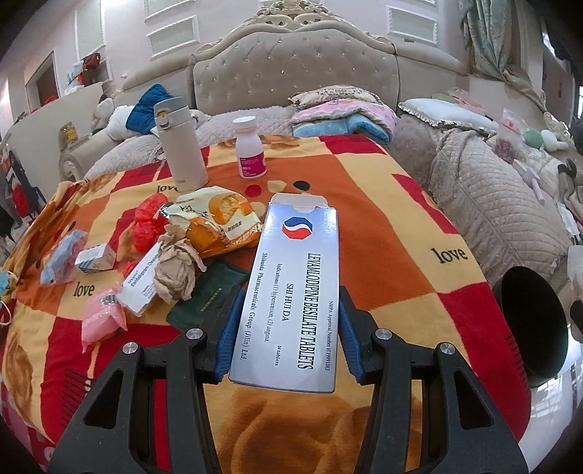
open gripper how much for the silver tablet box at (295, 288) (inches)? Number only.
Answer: 1.8
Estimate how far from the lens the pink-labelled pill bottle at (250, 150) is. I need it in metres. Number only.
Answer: 0.355
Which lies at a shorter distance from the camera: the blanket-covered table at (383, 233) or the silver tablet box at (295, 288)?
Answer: silver tablet box
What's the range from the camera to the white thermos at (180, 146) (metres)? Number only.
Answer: 0.322
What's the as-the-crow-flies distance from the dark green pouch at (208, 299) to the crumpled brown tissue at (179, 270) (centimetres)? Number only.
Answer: 4.1
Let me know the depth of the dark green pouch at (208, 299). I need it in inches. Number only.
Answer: 8.1
